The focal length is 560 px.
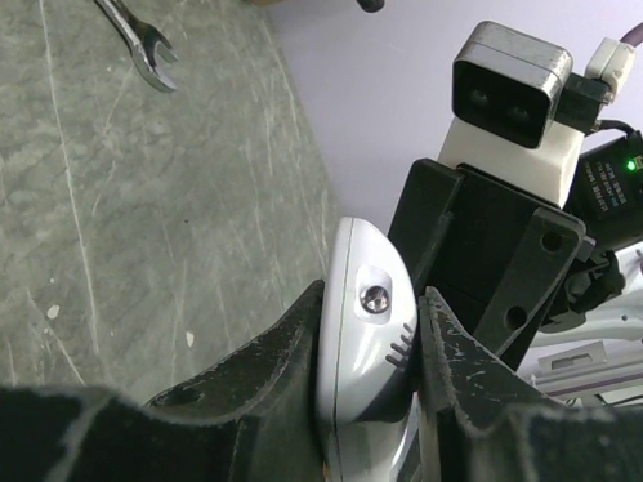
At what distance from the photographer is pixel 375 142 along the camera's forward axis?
761 millimetres

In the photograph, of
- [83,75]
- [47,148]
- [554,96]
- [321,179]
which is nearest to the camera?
[554,96]

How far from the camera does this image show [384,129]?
2.469 ft

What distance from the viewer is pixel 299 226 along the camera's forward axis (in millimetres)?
618

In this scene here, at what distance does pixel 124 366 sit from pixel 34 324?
59 mm

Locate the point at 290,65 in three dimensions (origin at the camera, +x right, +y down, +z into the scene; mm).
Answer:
(-39, -237, 757)

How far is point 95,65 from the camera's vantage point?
14.47 inches

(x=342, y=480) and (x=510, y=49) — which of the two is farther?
(x=510, y=49)

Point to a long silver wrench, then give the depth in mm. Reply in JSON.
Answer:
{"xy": [107, 1], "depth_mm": 388}

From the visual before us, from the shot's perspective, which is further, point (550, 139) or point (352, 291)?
point (550, 139)

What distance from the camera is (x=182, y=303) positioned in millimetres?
383

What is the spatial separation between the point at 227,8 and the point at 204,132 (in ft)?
0.639

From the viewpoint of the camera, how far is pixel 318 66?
0.748m

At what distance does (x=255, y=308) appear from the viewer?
1.561 feet

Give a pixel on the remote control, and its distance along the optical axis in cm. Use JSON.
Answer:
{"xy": [366, 344], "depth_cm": 11.7}

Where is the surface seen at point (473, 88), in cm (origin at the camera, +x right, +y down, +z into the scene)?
(6.0, -6.0, 21.0)

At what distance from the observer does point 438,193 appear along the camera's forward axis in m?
0.224

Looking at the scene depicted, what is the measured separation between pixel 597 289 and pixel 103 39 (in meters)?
0.361

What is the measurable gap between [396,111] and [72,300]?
535 millimetres
